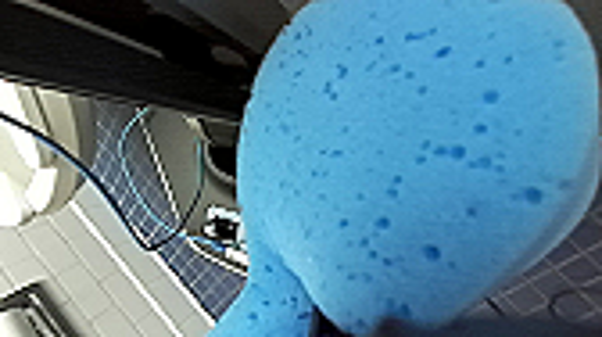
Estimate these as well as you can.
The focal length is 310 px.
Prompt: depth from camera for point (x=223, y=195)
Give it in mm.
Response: approximately 438 millimetres

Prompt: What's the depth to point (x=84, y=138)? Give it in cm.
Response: approximately 46.9 centimetres

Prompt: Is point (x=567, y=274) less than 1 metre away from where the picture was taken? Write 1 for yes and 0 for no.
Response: 1

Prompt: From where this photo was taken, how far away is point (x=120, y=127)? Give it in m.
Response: approximately 0.906 metres

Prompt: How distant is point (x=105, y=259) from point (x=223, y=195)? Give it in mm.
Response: approximately 717 millimetres

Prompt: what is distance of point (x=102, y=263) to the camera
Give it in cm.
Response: approximately 92.1 centimetres

